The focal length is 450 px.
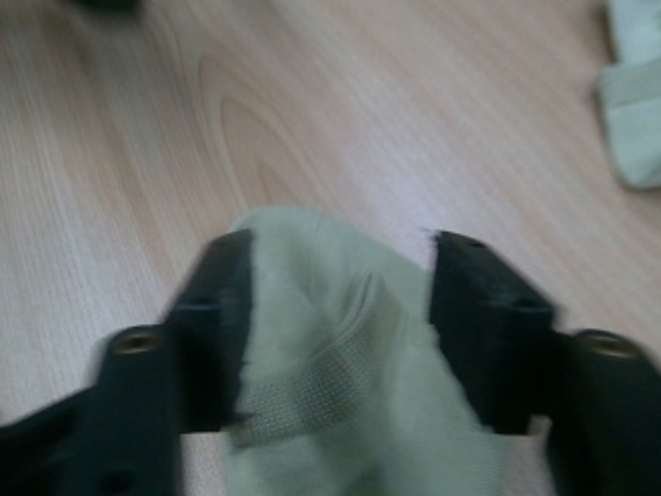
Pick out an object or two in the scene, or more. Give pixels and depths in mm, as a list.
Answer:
- pale green sock (331, 362): 138 mm

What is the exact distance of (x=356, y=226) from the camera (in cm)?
16.4

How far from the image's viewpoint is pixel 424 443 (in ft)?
0.435

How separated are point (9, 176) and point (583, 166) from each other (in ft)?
0.730

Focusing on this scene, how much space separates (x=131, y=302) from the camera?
0.148 m

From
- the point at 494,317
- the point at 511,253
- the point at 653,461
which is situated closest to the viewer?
the point at 653,461

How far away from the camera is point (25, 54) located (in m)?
0.190

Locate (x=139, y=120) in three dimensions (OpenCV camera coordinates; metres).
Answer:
(-0.079, -0.052, 0.179)

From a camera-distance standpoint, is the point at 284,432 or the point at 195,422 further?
the point at 284,432

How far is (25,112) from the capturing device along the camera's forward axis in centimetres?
17.7

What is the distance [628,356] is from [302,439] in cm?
8.8

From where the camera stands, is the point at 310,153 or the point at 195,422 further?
the point at 310,153

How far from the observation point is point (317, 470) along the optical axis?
12.7 centimetres

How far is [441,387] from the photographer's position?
0.135 m

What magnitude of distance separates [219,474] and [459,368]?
81 millimetres

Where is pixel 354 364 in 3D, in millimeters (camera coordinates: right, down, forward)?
(7, 36, 138)

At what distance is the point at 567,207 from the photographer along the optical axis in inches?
6.77

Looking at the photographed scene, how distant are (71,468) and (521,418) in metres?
0.069
